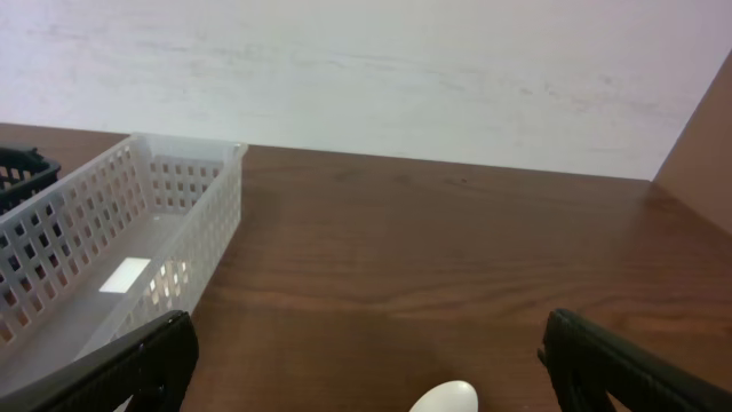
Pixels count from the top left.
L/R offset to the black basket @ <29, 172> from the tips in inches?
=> left: 11.6 inches
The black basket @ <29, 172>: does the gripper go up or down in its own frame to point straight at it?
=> down
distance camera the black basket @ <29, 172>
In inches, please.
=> 12.7 inches
